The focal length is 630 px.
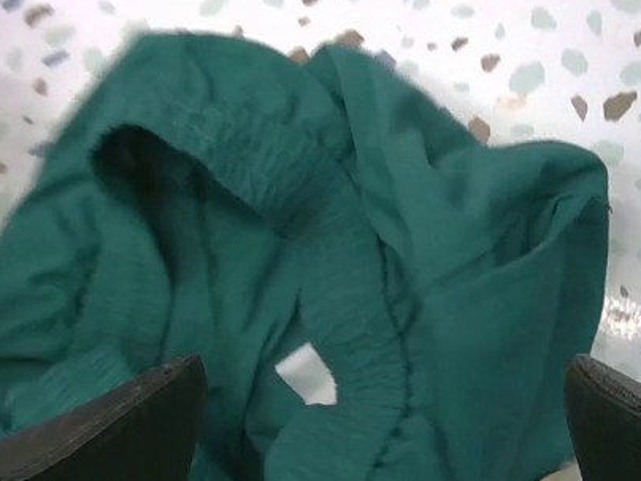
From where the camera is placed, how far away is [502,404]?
0.825ft

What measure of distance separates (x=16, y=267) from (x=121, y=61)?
0.12m

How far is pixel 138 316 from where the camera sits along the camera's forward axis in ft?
1.14

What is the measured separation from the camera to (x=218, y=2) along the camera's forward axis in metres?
0.39

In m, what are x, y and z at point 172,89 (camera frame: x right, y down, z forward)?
(-0.072, -0.074, 0.324)

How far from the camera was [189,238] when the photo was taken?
35.0 cm

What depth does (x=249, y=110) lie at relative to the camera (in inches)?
12.35

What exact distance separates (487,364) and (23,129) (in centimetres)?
31.7

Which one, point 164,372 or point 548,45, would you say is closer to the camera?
point 164,372

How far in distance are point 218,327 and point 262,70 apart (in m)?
0.13

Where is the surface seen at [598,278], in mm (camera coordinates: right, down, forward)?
(119, 16, 256)

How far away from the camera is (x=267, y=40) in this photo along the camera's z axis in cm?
37.8

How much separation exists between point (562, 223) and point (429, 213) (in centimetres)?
5.4

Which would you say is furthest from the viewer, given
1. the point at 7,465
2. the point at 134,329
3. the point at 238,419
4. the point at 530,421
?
the point at 134,329

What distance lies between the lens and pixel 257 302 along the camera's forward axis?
13.31 inches

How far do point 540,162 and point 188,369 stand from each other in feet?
0.56

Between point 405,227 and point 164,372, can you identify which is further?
point 405,227

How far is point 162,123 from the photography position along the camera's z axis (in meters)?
0.30

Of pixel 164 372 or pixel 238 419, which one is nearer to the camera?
pixel 164 372

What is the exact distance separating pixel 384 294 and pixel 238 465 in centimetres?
12.0

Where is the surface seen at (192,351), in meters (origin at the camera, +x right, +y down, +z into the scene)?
(-0.067, 0.059, 0.336)

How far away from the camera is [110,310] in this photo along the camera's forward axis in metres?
0.35

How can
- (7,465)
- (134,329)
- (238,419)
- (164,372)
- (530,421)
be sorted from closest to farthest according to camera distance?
(7,465), (164,372), (530,421), (238,419), (134,329)
